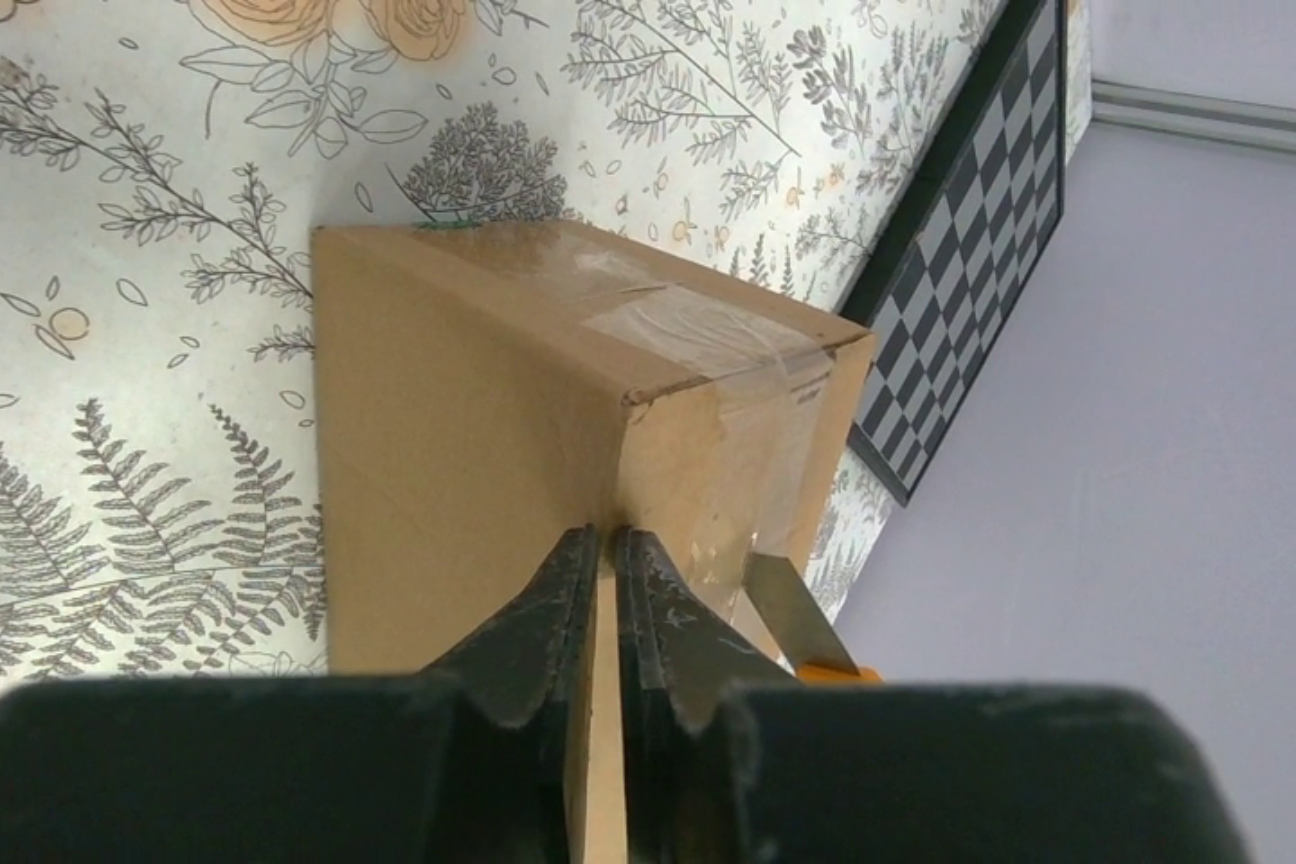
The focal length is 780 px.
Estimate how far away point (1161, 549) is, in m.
0.677
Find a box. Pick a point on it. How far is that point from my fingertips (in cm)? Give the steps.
Where the fingertips would meet: at (611, 537), depth ≈ 14.9 cm
Box: at (569, 382), depth ≈ 14.1 cm
Ahead = object depth - fingertip depth = 14.1 - 14.9 = -0.8 cm
Right of the fingertips ≈ -0.7 cm
Down from the fingertips ≈ -2.9 cm
Distance = √(ahead² + right² + down²) = √((-0.8)² + (-0.7)² + (-2.9)²) = 3.1 cm
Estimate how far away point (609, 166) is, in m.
0.275
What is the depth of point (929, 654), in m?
0.759
